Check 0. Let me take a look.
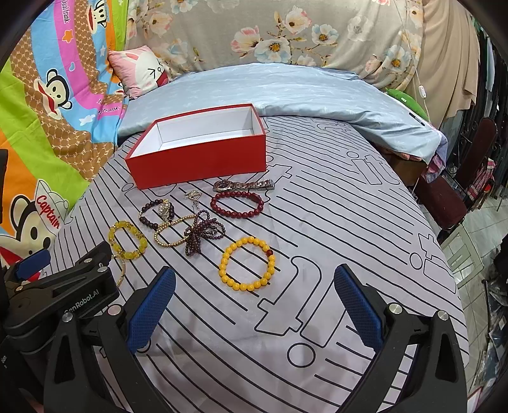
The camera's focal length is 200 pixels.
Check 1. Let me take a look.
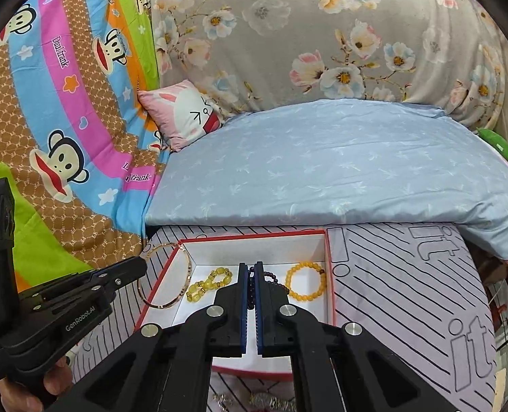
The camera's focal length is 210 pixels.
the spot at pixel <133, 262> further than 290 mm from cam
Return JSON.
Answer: {"answer": false}
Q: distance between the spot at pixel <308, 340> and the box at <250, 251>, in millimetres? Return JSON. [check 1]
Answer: {"answer_mm": 256}
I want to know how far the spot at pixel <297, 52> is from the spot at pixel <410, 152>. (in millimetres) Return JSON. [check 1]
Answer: {"answer_mm": 687}
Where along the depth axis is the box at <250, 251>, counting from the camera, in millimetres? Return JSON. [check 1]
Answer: {"answer_mm": 312}
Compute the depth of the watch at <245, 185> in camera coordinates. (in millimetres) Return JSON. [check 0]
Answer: {"answer_mm": 293}
